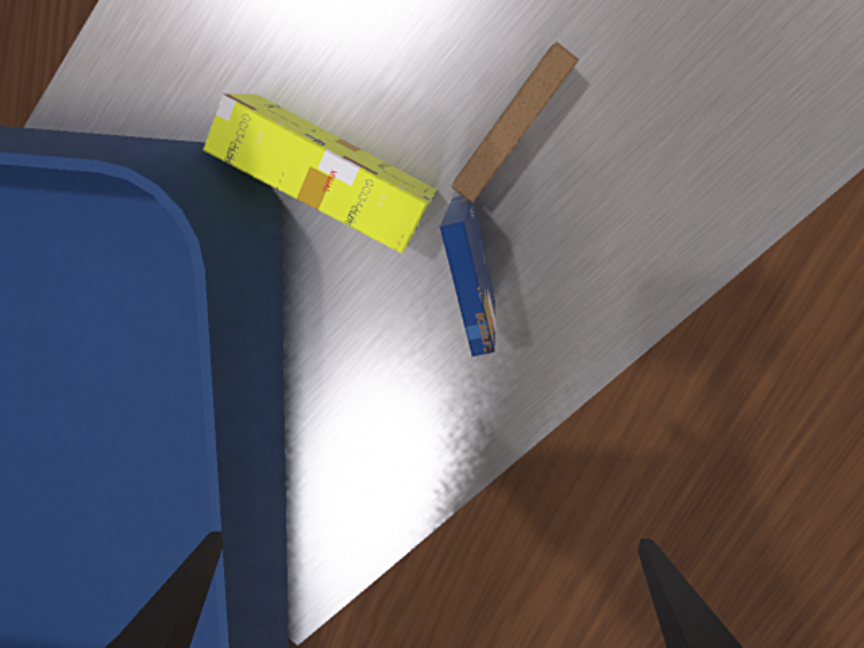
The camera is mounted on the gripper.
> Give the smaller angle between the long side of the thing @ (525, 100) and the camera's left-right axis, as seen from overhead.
Approx. 54 degrees
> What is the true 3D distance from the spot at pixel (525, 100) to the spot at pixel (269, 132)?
Approx. 9.8 cm
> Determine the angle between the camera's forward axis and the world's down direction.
Approx. 21 degrees
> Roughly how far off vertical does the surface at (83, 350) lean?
Approx. 90 degrees
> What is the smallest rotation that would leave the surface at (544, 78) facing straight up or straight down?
Approx. 0 degrees
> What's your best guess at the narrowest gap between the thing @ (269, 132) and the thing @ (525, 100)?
Approx. 1.0 cm
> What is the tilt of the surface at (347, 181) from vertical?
Approx. 90 degrees
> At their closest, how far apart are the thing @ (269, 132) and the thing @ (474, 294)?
Approx. 0.8 cm
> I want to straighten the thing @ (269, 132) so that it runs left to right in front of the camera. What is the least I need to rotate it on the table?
Approx. 27 degrees
